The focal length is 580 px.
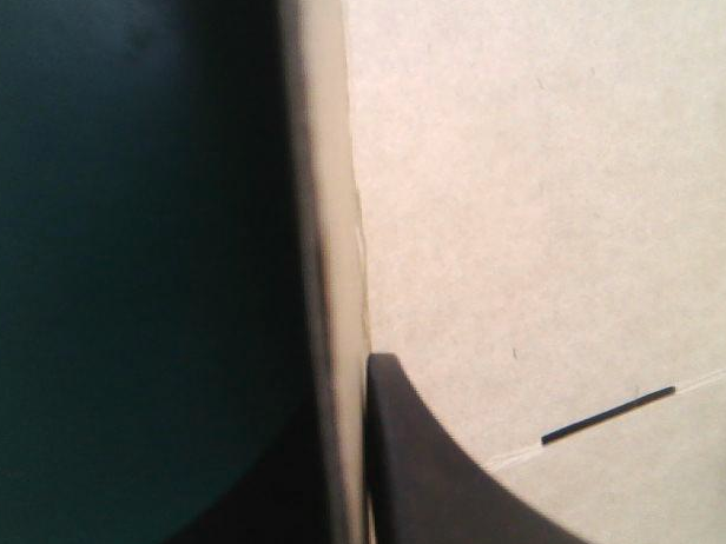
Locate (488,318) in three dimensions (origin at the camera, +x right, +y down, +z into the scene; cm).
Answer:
(4.1, 1.5, 19.1)

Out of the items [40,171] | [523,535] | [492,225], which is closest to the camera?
[523,535]

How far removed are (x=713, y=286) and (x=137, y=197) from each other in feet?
0.67

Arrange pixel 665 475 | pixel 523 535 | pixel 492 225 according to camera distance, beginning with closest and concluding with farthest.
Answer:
pixel 523 535 → pixel 492 225 → pixel 665 475

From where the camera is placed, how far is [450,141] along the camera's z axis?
16.6 centimetres

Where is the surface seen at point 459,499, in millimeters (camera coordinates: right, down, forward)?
(11, 27, 70)

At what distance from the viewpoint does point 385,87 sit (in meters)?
0.15

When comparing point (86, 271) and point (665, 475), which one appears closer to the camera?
point (86, 271)

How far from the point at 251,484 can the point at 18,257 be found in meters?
0.09

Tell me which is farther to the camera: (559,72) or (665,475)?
(665,475)

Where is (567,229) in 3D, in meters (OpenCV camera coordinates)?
(0.066, -0.014, 0.190)

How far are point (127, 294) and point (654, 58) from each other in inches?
6.60

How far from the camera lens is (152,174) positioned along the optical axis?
0.14m

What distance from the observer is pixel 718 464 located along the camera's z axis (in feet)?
0.85

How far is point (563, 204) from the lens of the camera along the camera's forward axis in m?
0.19

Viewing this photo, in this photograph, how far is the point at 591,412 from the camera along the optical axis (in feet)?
0.73

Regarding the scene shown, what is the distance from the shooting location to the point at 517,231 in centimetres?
18.4

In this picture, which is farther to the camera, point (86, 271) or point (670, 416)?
point (670, 416)

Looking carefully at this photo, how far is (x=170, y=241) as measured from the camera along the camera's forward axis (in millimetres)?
144

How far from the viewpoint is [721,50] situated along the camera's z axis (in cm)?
18.7

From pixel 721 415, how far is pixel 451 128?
0.589 feet

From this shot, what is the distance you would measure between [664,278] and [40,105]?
201 mm

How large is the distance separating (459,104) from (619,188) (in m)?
0.07
